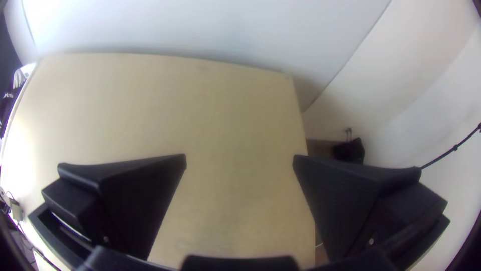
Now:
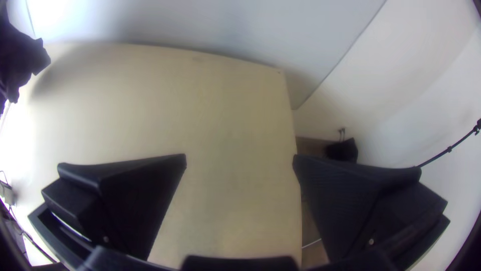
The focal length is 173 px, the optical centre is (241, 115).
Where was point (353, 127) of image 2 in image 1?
[359, 127]
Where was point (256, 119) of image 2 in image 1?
[266, 129]
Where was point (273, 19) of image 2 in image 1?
[278, 23]
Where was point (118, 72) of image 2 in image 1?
[121, 84]
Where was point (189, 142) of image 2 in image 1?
[199, 156]
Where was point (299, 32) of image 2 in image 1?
[305, 36]
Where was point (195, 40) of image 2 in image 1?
[198, 48]
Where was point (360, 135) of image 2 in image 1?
[366, 135]
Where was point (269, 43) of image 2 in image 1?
[275, 48]
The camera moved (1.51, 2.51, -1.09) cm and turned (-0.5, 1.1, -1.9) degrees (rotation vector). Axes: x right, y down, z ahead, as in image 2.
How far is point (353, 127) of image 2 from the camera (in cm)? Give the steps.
Match in image 1: (359, 127)
Lens distortion: too large to triangulate
Depth by eye ≈ 121.4 cm
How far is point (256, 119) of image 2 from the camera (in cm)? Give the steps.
Match in image 1: (266, 129)
Lens distortion: small
With the camera's turn undone = (266, 129) rotated by (0.5, -1.1, 1.9) degrees = (262, 128)
Shift in y = 128 - 119 = 9 px, too small to triangulate
Depth by eye ≈ 46.6 cm
